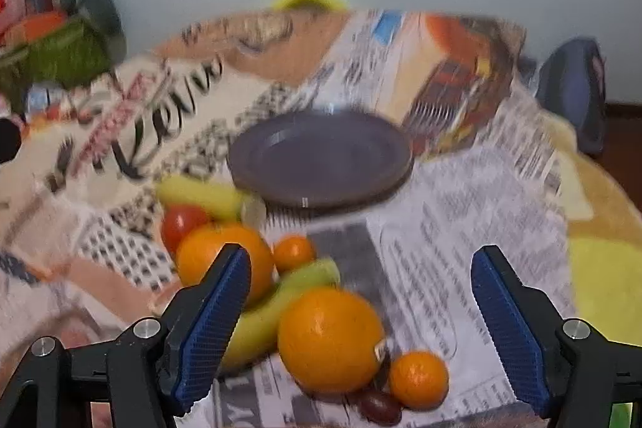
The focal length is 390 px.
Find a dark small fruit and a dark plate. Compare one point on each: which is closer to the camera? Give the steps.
Dark small fruit: pixel (378, 406), depth ≈ 19.6 cm
Dark plate: pixel (309, 158), depth ≈ 41.5 cm
Depths: 19.6 < 41.5
Answer: dark small fruit
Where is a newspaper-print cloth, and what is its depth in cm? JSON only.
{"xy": [46, 243], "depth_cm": 28.9}
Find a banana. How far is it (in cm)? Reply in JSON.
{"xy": [222, 200], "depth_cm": 32.3}
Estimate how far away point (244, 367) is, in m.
0.22
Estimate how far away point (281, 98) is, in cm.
54.7
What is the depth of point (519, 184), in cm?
36.6
